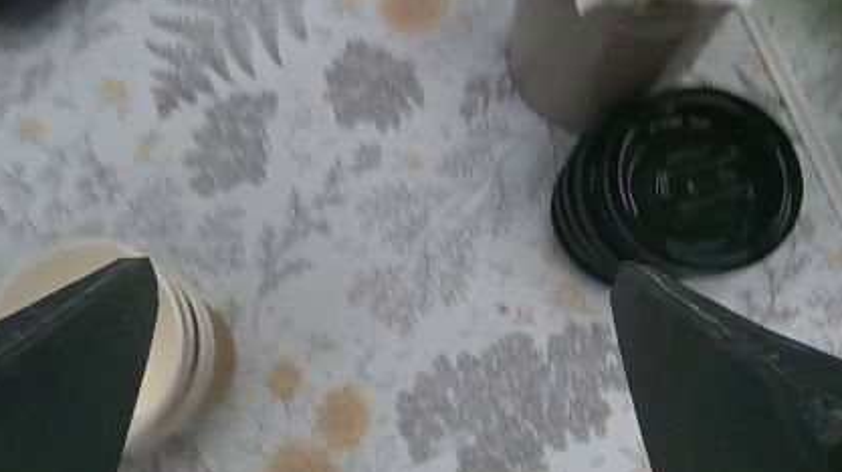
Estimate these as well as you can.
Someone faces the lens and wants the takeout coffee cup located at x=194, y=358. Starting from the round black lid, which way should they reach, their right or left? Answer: Right
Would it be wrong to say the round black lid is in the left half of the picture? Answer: Yes
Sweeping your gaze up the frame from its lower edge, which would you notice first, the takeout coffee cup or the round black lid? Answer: The takeout coffee cup
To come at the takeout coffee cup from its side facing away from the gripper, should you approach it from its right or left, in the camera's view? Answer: Left
